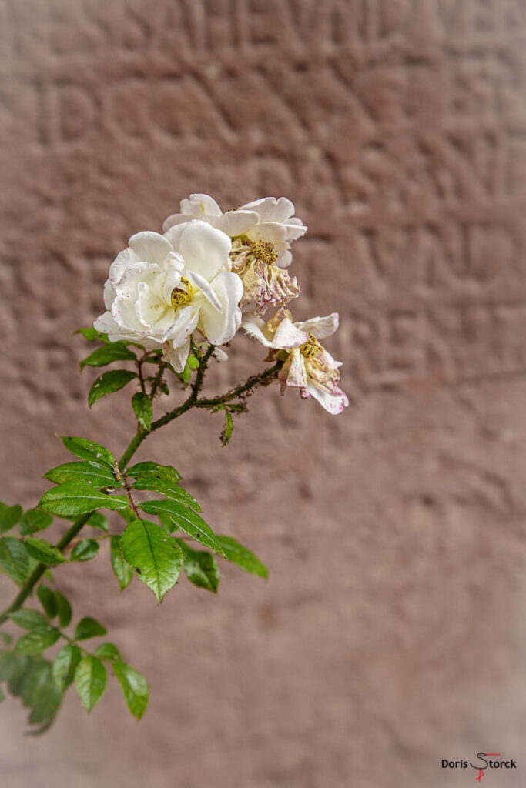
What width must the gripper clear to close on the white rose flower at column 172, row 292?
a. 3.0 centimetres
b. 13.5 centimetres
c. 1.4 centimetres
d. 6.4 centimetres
d
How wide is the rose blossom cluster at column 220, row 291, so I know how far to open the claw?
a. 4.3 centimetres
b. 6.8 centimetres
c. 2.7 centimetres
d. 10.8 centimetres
d
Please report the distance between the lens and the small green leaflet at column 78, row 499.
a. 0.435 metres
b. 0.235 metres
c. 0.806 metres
a
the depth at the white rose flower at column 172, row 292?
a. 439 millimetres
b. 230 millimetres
a
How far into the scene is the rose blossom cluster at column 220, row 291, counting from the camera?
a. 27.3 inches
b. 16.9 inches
b
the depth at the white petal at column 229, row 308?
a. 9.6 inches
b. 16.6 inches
b
